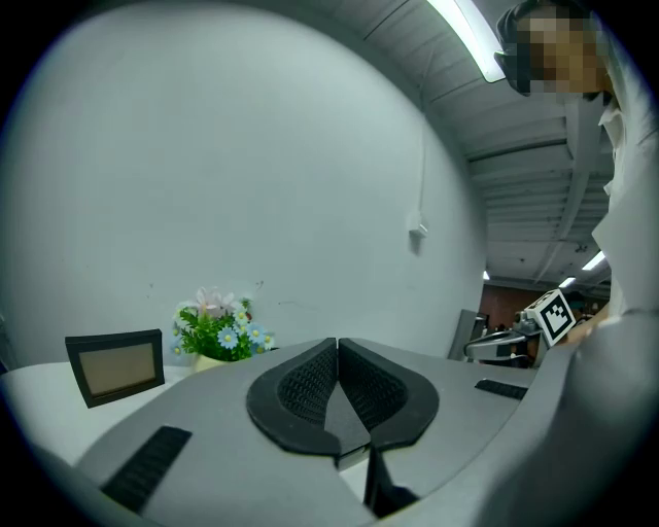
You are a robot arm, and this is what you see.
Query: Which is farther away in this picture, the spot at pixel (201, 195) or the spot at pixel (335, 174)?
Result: spot at pixel (335, 174)
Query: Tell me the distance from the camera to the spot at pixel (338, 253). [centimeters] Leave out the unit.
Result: 43.3
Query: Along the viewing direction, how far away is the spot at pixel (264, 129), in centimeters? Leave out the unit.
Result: 29.9
